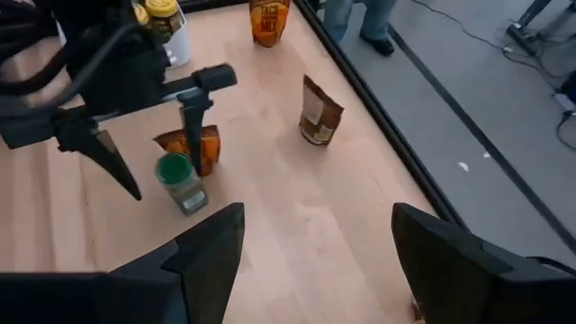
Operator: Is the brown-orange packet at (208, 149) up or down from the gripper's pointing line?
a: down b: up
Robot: a: down
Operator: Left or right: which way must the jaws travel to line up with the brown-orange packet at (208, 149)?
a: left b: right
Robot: a: left
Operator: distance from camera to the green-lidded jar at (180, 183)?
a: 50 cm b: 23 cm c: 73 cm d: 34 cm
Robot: d: 34 cm
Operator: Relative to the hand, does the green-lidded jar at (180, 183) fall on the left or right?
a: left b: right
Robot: a: left
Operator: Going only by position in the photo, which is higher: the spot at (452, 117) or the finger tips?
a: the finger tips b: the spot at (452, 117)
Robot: b: the spot at (452, 117)
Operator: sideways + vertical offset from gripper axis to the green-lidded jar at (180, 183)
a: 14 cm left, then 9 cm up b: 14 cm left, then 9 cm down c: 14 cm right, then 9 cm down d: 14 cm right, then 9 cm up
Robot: b: 14 cm left, then 9 cm down
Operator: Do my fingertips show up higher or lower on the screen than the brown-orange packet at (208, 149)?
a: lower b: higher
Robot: a: lower
